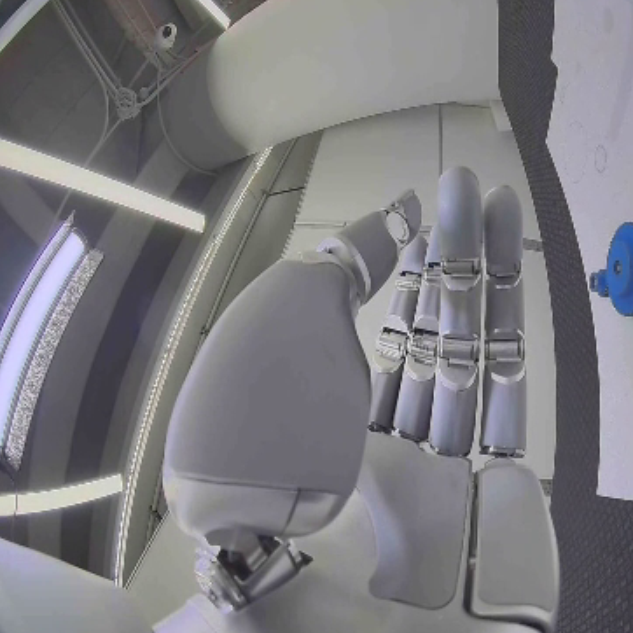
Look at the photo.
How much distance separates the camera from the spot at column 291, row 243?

149.5 centimetres

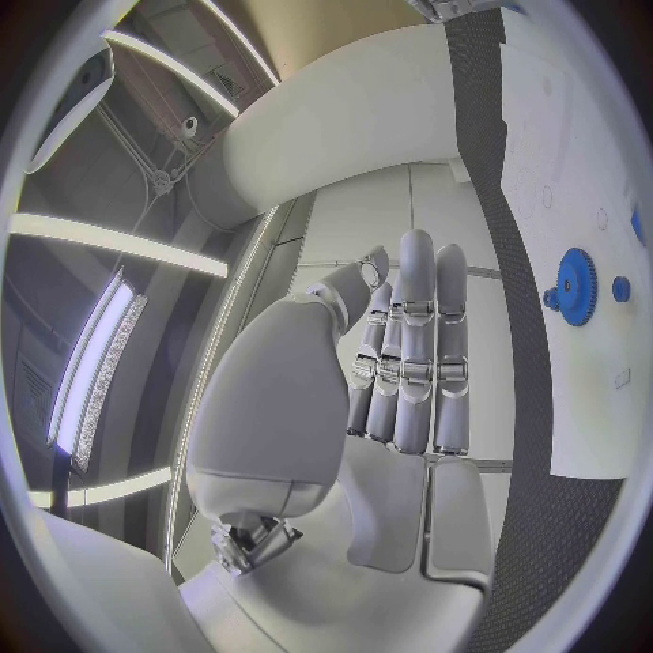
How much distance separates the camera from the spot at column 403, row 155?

99.7 centimetres

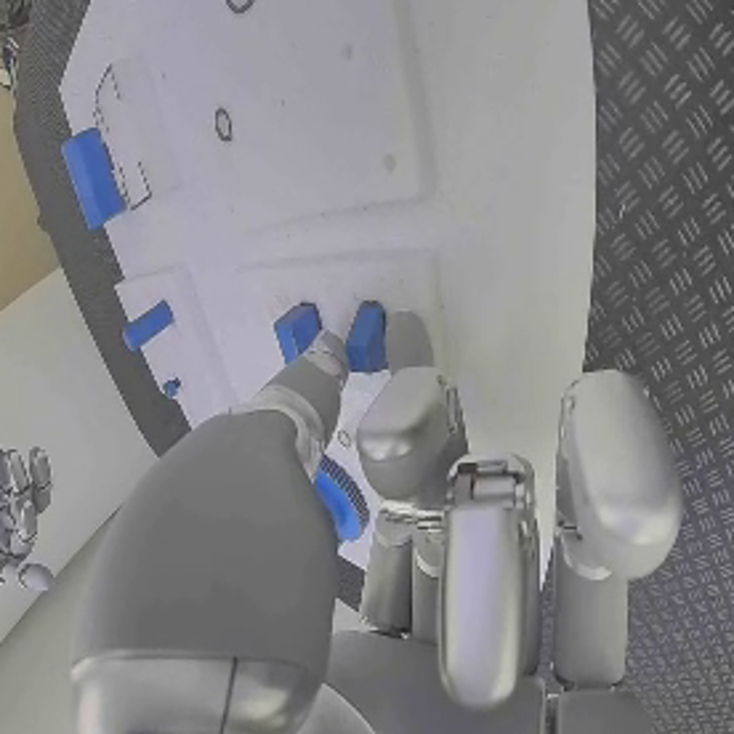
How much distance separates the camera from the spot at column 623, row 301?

9.8 centimetres

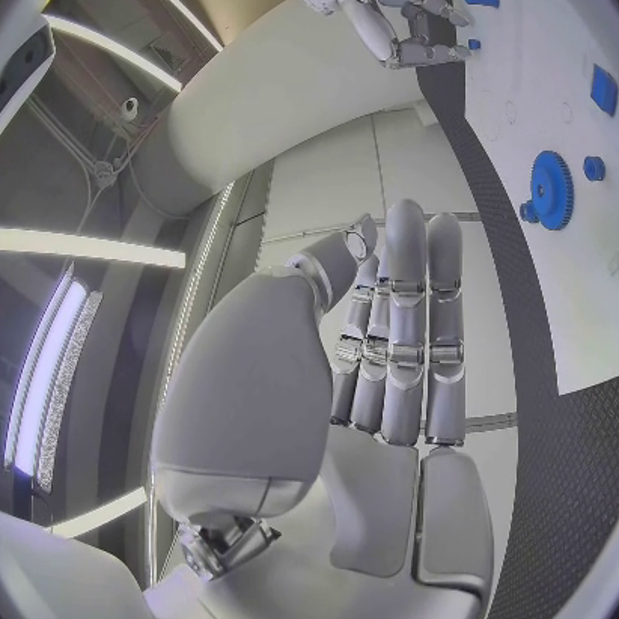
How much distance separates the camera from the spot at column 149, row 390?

139.5 centimetres

